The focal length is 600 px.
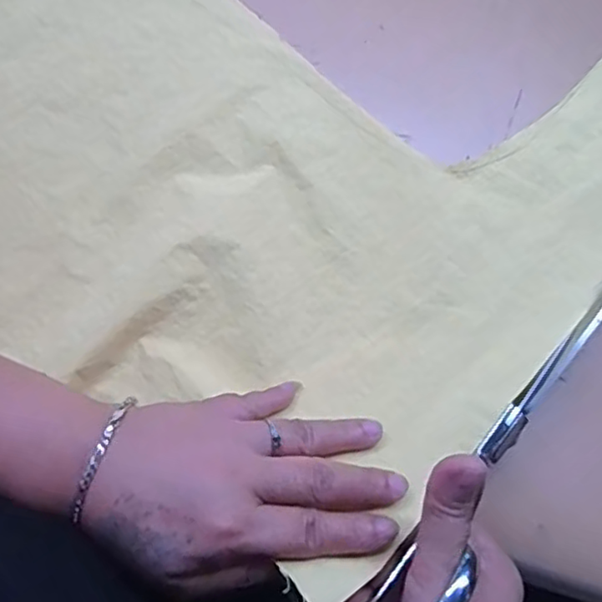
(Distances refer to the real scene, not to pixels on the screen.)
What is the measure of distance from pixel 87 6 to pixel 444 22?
243 mm

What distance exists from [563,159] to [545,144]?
0.047 feet

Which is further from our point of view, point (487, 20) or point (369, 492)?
point (487, 20)

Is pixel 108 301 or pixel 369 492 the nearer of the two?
pixel 369 492

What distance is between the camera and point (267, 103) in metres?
0.37

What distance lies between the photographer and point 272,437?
0.29 m

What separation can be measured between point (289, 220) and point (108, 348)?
12.4 cm

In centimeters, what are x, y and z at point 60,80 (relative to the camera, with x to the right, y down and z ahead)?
(-15.6, -14.3, 37.2)

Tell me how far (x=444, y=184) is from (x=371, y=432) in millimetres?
155

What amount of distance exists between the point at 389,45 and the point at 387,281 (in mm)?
165

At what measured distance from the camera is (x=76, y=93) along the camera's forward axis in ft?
1.21

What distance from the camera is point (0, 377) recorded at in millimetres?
277

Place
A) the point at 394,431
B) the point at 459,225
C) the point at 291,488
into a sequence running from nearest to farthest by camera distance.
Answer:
the point at 291,488 → the point at 394,431 → the point at 459,225

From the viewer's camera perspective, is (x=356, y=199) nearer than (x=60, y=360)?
No

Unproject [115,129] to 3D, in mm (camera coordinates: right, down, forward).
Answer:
(-117, -109, 367)

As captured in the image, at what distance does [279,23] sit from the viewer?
38.6 centimetres

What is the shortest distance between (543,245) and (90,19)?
1.064 feet

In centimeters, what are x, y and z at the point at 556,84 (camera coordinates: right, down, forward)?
(16.8, -14.3, 38.2)

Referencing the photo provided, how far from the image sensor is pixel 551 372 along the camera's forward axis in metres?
0.32

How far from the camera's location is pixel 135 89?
0.37 metres

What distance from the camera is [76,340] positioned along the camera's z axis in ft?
1.08

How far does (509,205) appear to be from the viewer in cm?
36.3

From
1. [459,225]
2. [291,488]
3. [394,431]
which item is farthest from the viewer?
[459,225]
